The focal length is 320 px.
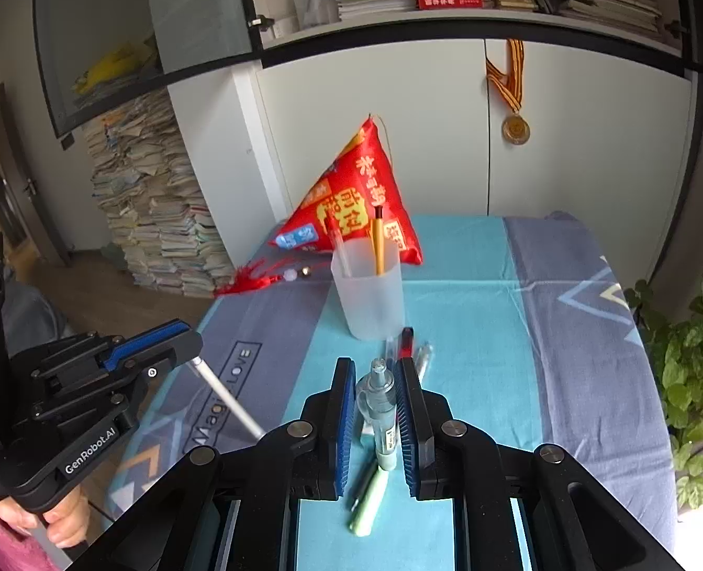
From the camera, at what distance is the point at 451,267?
0.424 meters

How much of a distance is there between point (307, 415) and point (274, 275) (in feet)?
1.354

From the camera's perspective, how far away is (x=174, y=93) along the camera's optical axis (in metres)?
0.639

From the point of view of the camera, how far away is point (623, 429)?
0.200 m

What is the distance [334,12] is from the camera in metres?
0.539

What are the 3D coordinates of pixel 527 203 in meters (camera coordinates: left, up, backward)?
(-0.409, 0.192, -0.657)

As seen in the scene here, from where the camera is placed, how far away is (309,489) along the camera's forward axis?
0.226 feet

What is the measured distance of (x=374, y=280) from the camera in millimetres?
294

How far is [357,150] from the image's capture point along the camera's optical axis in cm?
39.8

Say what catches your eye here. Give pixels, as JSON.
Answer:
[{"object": "clear gel pen", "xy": [380, 413]}]

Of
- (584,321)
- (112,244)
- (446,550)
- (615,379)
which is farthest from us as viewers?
(112,244)

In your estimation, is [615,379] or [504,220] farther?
[504,220]

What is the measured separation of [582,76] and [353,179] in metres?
0.538

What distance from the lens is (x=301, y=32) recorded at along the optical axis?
552 mm

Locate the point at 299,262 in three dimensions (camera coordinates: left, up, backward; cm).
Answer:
(8.1, 3.6, -49.7)

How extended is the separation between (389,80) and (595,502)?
0.710 metres

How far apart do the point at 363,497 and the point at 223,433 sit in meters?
0.159

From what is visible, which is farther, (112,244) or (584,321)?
(112,244)
